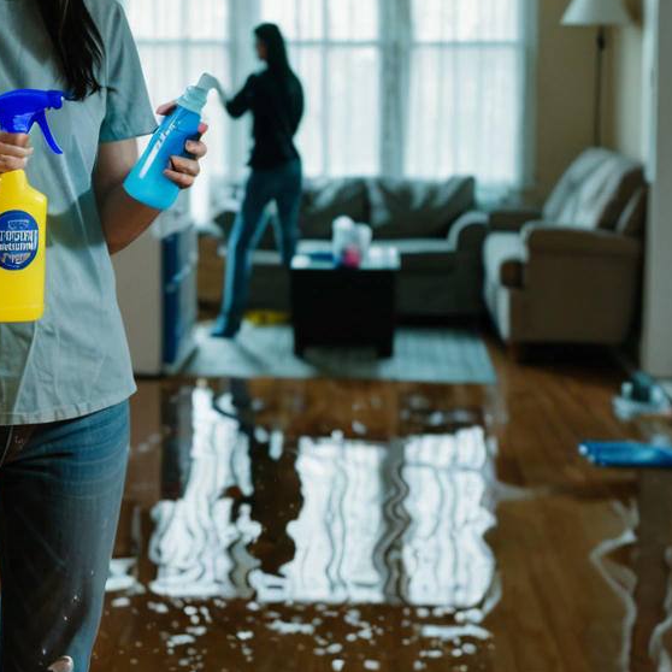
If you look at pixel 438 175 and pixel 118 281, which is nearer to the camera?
pixel 118 281

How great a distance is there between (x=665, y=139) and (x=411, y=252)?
5.26 ft

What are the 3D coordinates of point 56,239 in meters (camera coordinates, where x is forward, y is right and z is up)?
(1.47, -0.30, 0.10)

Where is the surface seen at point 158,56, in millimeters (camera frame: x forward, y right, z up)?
(7478, -955, 1507)

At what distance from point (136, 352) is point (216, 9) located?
8.38ft

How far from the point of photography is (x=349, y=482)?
426 cm

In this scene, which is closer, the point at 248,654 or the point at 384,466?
the point at 248,654

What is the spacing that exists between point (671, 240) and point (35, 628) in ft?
15.6

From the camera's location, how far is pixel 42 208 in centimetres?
142

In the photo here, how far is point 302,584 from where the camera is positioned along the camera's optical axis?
11.1 ft

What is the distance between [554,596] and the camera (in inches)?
133

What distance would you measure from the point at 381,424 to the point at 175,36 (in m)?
3.25

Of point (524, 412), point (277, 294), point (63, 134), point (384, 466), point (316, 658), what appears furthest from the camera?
point (277, 294)

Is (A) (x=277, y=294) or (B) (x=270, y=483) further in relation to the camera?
(A) (x=277, y=294)

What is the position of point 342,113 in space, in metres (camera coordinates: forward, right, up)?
(7.50, 0.04, 1.19)

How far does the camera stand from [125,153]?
160 cm

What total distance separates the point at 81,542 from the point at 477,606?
1.88 m

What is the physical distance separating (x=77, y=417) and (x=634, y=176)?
4.85 metres

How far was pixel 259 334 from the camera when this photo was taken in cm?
665

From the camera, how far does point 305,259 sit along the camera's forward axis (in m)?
6.36

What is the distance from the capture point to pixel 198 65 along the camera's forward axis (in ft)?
24.6

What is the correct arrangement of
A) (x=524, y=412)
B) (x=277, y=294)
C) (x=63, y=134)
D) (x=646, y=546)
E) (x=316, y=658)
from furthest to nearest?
(x=277, y=294), (x=524, y=412), (x=646, y=546), (x=316, y=658), (x=63, y=134)

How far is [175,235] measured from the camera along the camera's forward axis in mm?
5696
